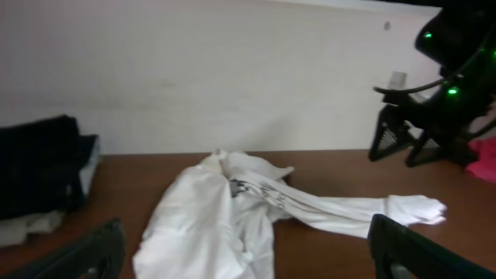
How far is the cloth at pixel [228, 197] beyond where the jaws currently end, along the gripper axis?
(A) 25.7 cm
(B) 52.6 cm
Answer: (A) 25.7 cm
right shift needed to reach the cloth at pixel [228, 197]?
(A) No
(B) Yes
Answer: (A) No
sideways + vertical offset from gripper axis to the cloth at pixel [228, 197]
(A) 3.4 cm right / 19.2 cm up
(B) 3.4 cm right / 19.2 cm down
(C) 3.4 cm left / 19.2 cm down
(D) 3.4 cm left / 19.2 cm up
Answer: (C) 3.4 cm left / 19.2 cm down
